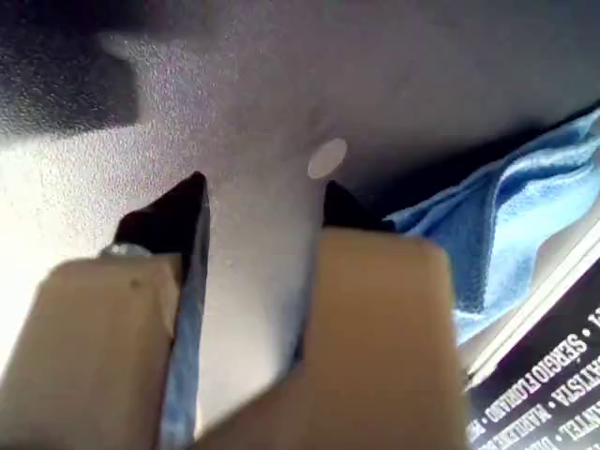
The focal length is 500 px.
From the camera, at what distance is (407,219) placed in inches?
6.22
